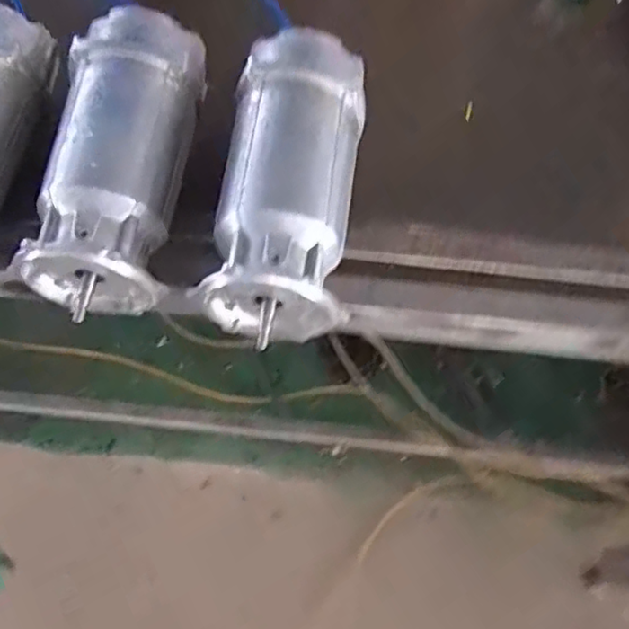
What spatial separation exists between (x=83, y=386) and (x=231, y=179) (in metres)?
1.051

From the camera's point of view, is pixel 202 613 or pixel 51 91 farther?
pixel 202 613

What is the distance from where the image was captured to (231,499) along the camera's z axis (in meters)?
1.350

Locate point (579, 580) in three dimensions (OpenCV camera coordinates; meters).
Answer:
(0.525, 0.527, 1.244)

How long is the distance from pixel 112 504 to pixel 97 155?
947 millimetres

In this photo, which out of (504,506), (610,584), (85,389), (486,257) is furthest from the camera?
(85,389)

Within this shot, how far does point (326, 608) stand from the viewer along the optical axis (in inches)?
50.07

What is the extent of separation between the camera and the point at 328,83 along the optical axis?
2.016 ft

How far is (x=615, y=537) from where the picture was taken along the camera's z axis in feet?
4.062

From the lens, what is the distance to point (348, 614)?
1.265 meters

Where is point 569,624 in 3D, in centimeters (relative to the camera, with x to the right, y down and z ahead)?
(48.9, 59.4, 120.3)

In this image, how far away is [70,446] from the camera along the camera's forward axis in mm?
1397

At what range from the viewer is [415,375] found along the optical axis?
138.8 centimetres

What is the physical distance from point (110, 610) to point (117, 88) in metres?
1.042

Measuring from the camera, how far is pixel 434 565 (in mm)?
1303

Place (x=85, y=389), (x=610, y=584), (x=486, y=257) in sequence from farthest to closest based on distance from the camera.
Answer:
(x=85, y=389)
(x=610, y=584)
(x=486, y=257)

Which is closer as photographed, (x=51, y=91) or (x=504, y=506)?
(x=51, y=91)

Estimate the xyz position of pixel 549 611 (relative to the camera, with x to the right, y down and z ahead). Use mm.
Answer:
(459, 581, 1226)

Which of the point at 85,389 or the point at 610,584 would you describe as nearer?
the point at 610,584

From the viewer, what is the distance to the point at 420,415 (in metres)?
1.323

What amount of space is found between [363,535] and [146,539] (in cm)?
45.4

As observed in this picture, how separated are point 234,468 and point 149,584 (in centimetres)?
28.3

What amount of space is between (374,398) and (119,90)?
2.911 feet
